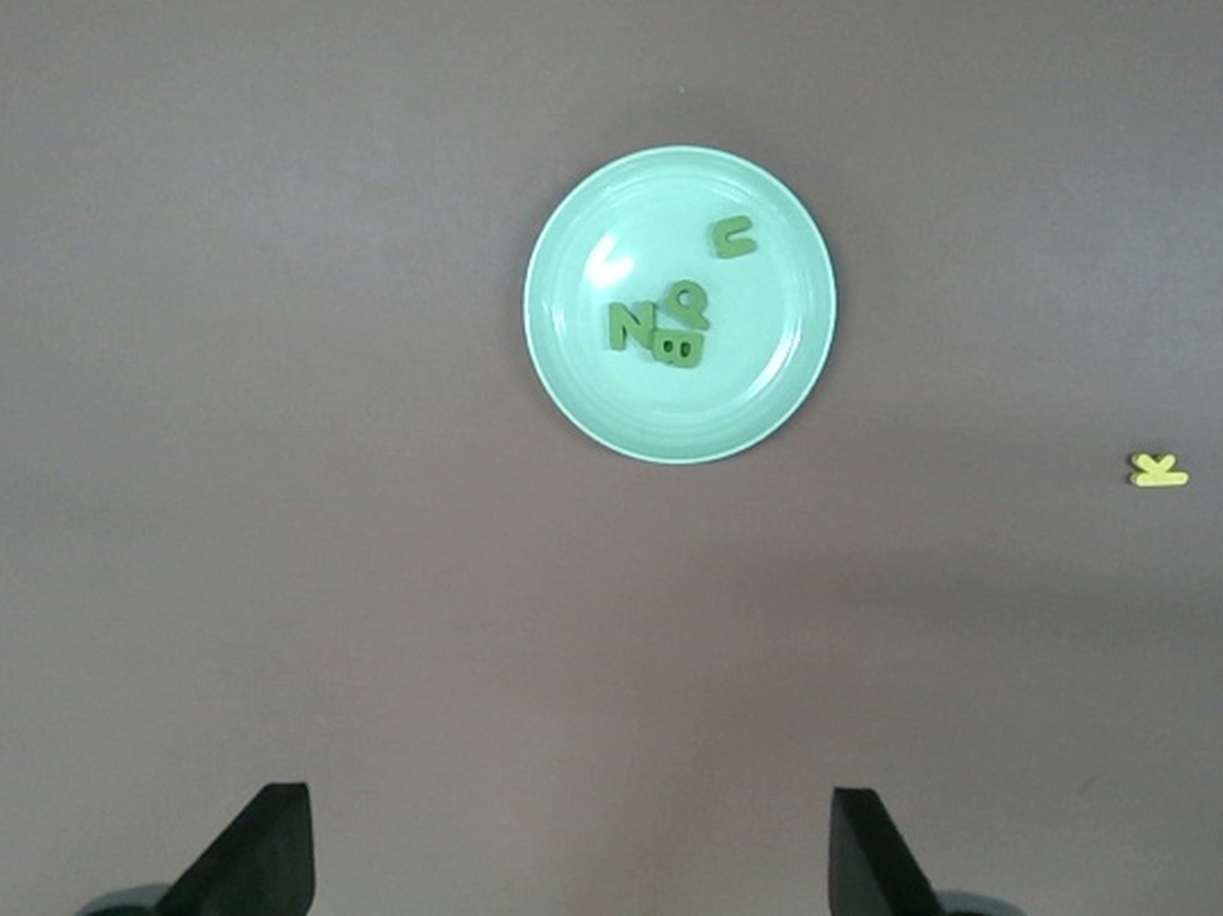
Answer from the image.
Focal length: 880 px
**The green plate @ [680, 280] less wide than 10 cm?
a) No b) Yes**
a) No

